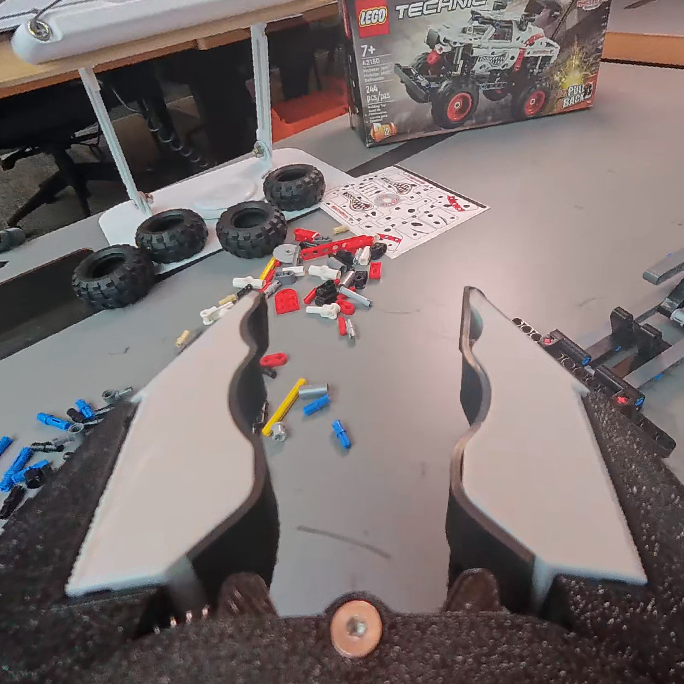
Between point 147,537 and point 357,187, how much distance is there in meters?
0.41

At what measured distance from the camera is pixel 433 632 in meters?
0.05

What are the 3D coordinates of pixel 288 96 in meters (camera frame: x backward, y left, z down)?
(-2.179, 0.238, -1.180)

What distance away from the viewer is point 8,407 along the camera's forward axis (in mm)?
292

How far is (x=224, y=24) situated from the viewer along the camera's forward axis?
0.34 meters

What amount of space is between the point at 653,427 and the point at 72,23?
383 millimetres

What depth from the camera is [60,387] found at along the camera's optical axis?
0.978 ft

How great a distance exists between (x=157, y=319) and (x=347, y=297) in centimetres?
13.8

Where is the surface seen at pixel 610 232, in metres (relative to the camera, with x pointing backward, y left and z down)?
(-0.318, -0.203, -0.082)

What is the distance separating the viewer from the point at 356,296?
0.997 feet

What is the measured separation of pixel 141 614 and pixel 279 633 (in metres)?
0.02

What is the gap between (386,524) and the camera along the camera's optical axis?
0.19 m

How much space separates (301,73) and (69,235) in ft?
6.55

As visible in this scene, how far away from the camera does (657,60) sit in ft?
1.82

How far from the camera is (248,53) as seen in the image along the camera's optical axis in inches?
73.97

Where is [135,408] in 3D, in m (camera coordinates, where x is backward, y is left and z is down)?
(-0.092, 0.040, 0.013)

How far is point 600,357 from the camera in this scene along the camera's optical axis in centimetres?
22.9
